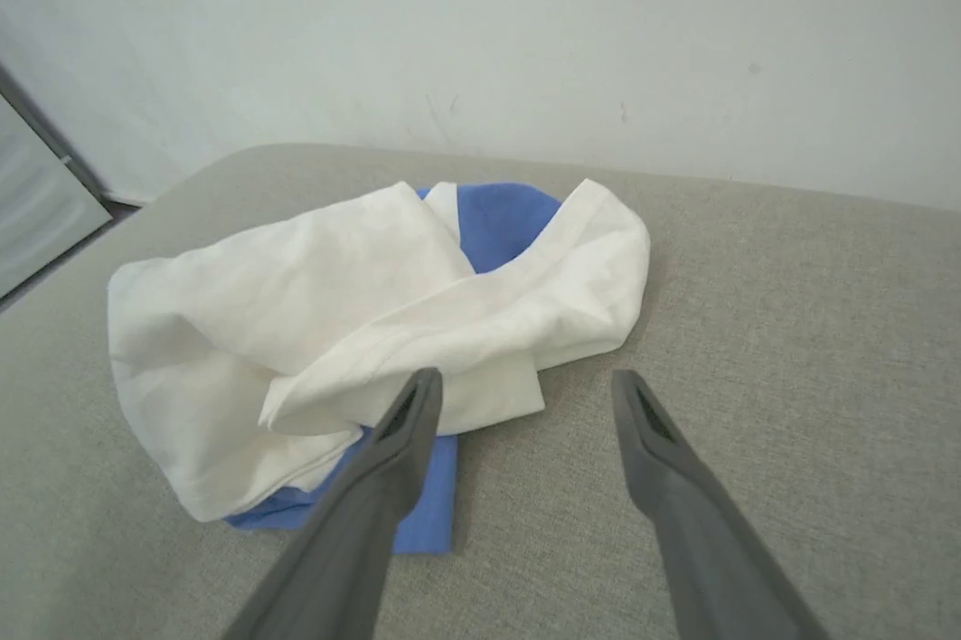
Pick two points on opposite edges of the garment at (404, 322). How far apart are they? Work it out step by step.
Real size ≈ 24.7 cm
Endpoints: (122, 407), (648, 250)
Size in pixels = √((648 − 122)² + (407 − 250)²) = 549 px
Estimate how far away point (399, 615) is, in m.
0.17
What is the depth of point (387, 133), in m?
0.68
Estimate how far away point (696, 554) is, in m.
0.07
